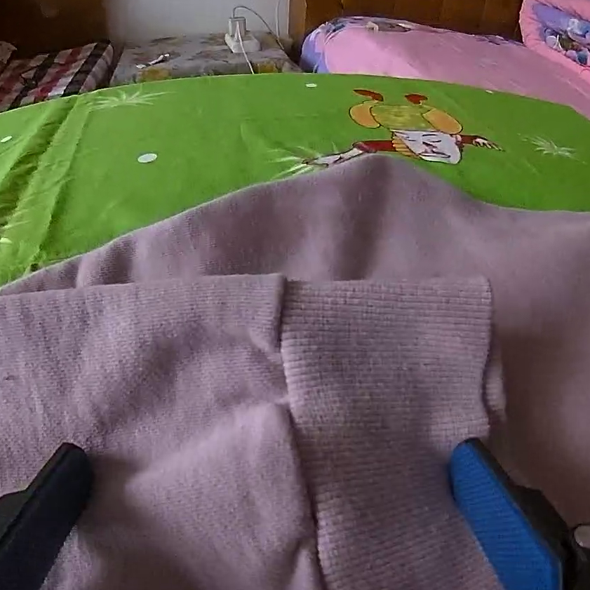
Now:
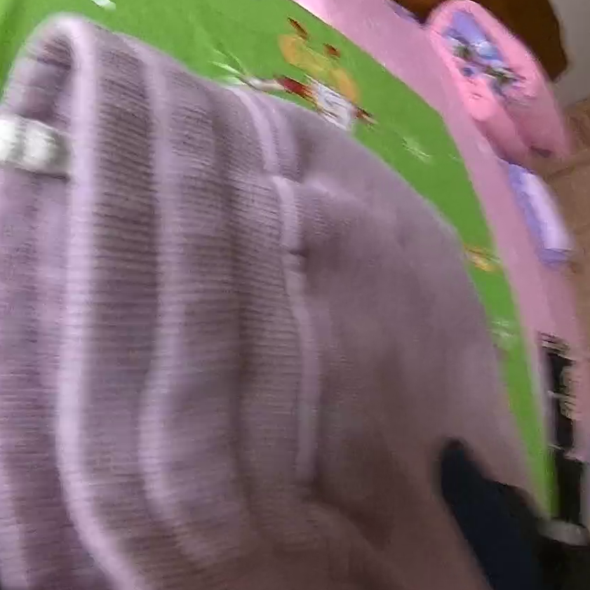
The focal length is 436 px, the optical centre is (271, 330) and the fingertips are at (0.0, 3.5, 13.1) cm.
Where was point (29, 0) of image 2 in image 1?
[79, 184]
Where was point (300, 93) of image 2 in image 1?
[389, 149]
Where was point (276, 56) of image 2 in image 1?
[350, 127]
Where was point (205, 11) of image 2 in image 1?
[259, 123]
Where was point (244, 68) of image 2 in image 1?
[311, 152]
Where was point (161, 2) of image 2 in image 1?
[214, 137]
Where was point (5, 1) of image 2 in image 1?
[58, 194]
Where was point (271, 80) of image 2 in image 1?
[348, 150]
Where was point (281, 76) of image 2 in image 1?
[361, 142]
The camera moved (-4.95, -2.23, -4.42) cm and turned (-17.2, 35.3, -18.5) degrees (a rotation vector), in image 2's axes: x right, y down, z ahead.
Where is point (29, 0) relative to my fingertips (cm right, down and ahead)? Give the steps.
In image 1: (79, 184)
Lens distortion: too large to triangulate
Depth by eye: about 13.5 cm
Right of the camera: about -11.3 cm
Down from the camera: about -15.4 cm
From the fingertips = (right, down, depth) - fingertips = (-11.3, -15.4, 13.5) - (0.0, 3.5, 13.1) = (-11.3, -18.9, 0.4) cm
Is that point where the fingertips would close? no
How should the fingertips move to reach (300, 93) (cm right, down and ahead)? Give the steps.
In image 1: (389, 149)
Lens distortion: too large to triangulate
Depth by eye: about 26.4 cm
Right of the camera: about 2.0 cm
Down from the camera: about -16.0 cm
From the fingertips = (right, down, depth) - fingertips = (2.0, -16.0, 26.4) - (0.0, 3.5, 13.1) = (2.0, -19.5, 13.3) cm
Is that point where the fingertips would close? no
